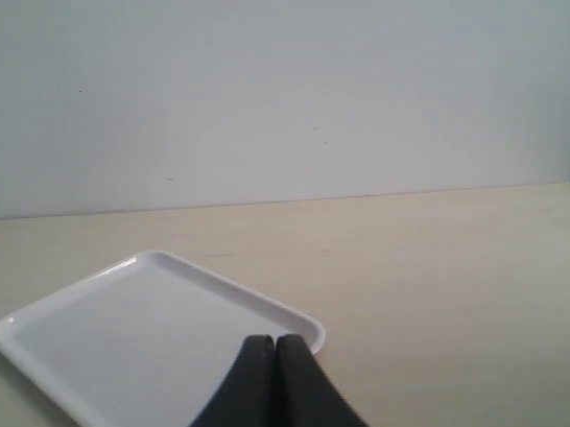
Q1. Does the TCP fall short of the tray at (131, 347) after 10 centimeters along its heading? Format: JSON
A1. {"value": true}

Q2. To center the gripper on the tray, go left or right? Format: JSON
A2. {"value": "left"}

